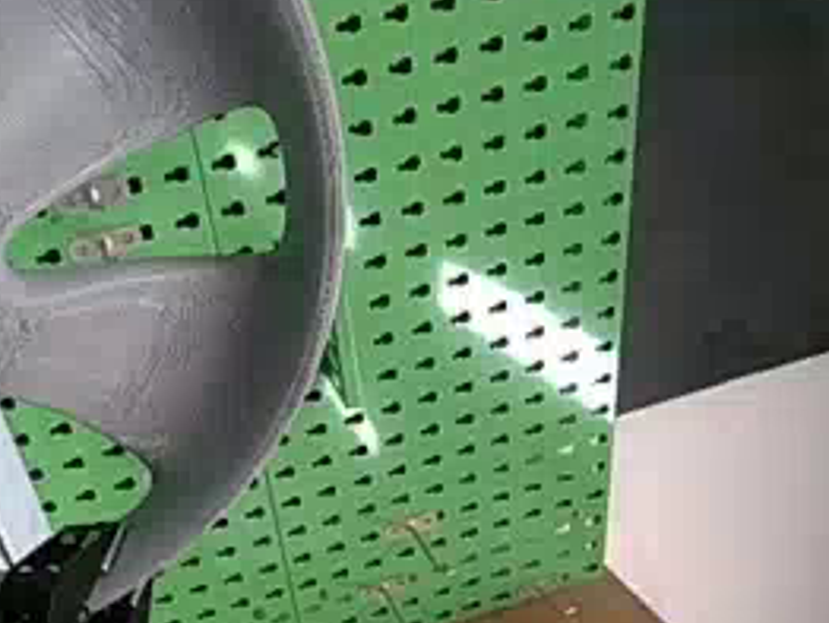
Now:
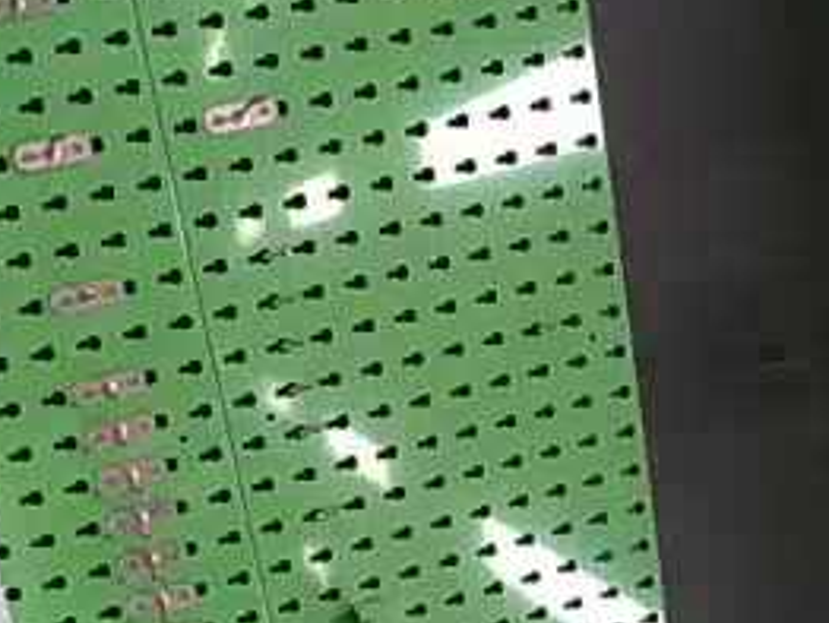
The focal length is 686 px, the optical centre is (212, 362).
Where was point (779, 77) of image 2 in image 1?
out of view
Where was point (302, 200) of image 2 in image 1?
out of view
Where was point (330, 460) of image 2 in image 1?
hidden
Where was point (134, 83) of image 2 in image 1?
out of view
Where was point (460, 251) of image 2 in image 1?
out of view
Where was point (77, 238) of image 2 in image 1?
out of view
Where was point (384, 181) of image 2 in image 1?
out of view
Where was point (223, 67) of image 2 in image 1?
out of view
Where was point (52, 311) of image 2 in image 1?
out of view
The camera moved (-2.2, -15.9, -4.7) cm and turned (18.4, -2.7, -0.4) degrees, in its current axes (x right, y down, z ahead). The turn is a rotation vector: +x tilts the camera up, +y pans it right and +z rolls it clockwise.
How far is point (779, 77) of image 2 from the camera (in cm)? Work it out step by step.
Match in image 1: out of view, so can't triangulate
Depth ~ 85.1 cm
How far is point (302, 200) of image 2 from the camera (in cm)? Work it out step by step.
Match in image 1: out of view, so can't triangulate
Depth ~ 75.3 cm
